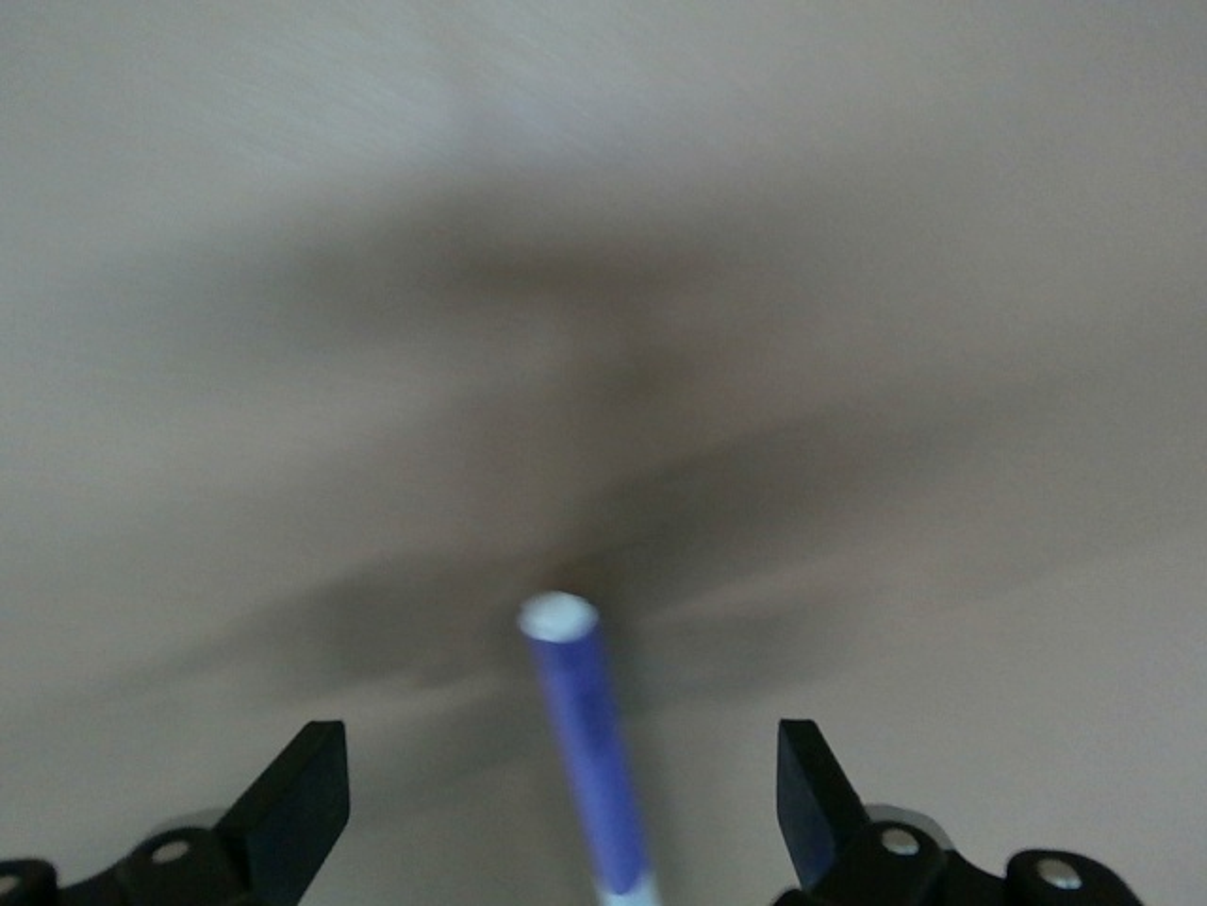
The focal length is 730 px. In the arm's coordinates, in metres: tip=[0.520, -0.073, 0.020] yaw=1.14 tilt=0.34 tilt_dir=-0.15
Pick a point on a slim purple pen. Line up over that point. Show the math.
Slim purple pen: pixel (589, 774)
Where the gripper would land: (560, 692)
Error right in the image ≈ 0.006 m
Error up in the image ≈ -0.027 m
Image right, in the arm's axes = (cos(yaw), sin(yaw)) = (cos(1.14), sin(1.14)) = (0.418, 0.909)
Image up, in the arm's axes = (-sin(yaw), cos(yaw)) = (-0.909, 0.418)
Move = error right * image right + error up * image up = 0.006 * (0.418, 0.909) + (-0.027) * (-0.909, 0.418) = (0.027, -0.006) m
Goal = tip + move = (0.520, -0.073) + (0.027, -0.006) = (0.547, -0.079) m
Length of the move = sqrt(0.027^2 + (-0.006)^2) = 0.028 m
Lined up to begin with (within 0.02 m)? 0.028 >= 0.02, so no
